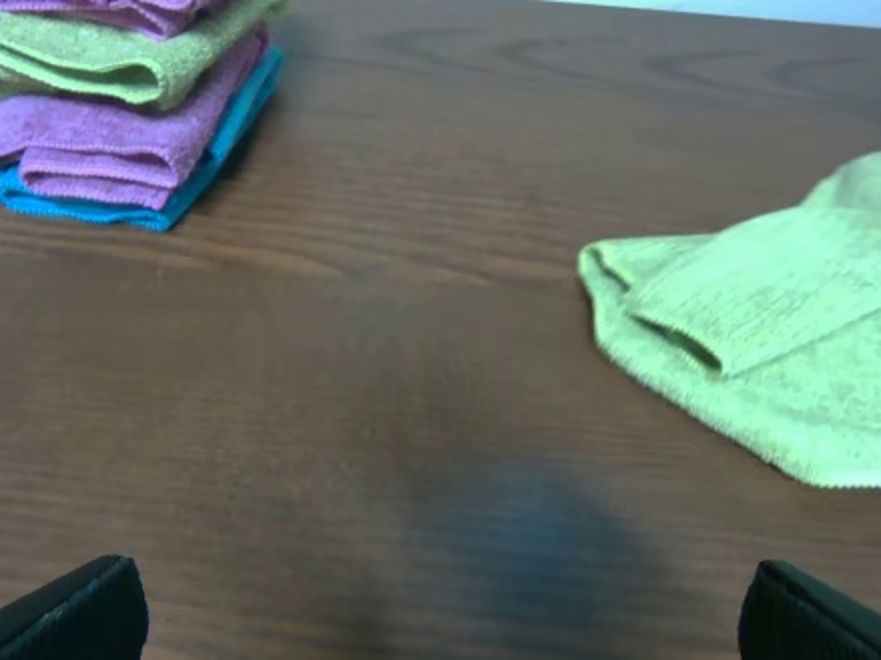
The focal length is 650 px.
Relative to the gripper's current aim, how far over and up or down is the purple cloth at (101, 151) (centimetres)?
left by 15.7 centimeters and up by 2.8 centimeters
Project the fingertip-to-purple cloth at (101, 151) vector onto the approach axis: how long is it (centimetres)?
approximately 24.2 centimeters
